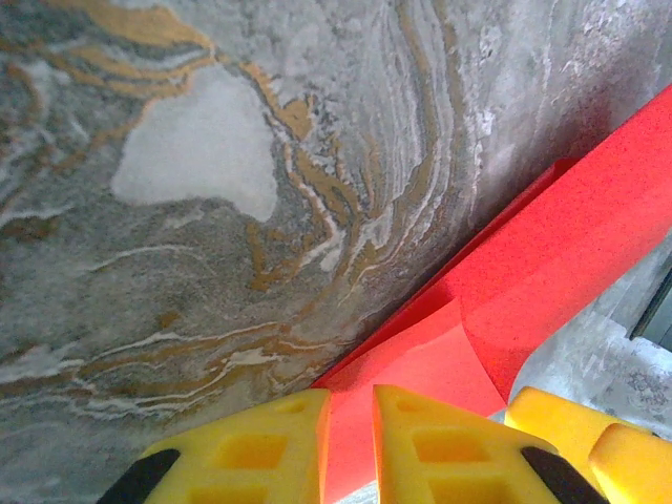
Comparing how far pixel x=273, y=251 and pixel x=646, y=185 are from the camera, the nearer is pixel x=273, y=251.
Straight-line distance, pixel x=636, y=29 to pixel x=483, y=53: 6.5 cm.
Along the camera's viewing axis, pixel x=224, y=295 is 6.1 cm out.
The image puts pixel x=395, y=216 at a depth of 7.9 cm.
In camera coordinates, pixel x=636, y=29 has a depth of 10.6 cm.
